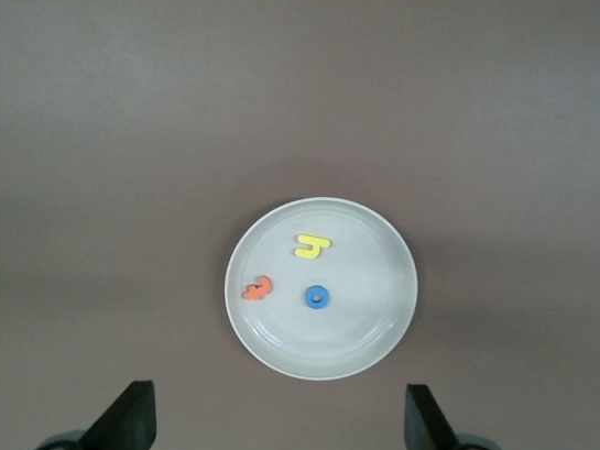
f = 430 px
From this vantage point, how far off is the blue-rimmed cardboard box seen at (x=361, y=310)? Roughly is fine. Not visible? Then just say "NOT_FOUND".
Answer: NOT_FOUND
Find the distance between the beige plate seen at (x=368, y=327) and the camera. Roughly is fine. Not visible? Then just say "NOT_FOUND".
Answer: about 0.46 m
What's the depth to the spot at pixel (x=18, y=383)? Roughly is fine.
Answer: about 0.48 m
